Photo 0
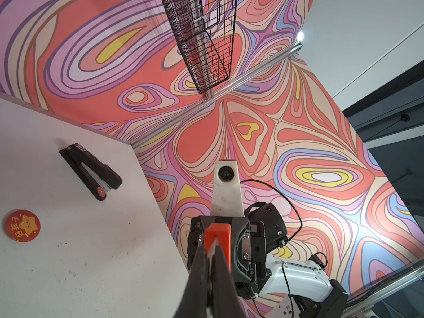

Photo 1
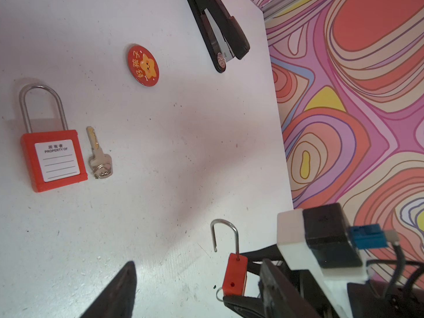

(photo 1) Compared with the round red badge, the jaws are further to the right in the image.
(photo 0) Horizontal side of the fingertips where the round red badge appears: left
